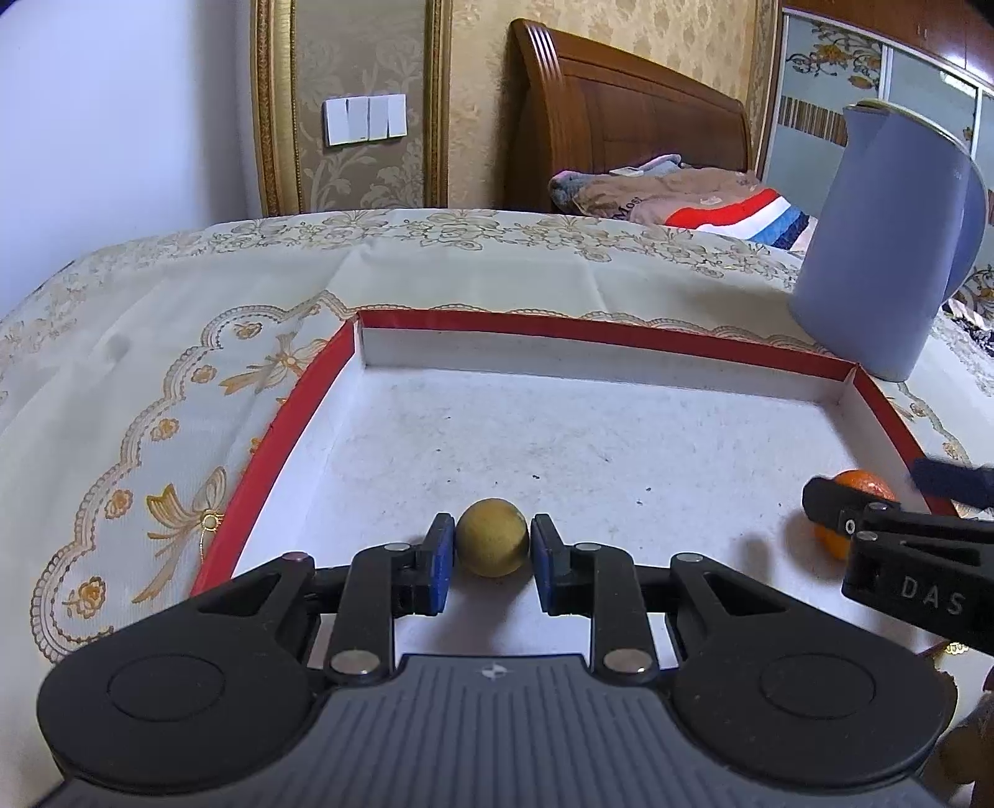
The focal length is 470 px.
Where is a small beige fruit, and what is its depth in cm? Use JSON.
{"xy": [491, 531], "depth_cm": 14.0}
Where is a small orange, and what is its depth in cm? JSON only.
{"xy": [837, 550], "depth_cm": 15.9}
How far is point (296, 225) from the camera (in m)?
0.458
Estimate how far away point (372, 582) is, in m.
0.084
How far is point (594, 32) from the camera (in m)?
1.003
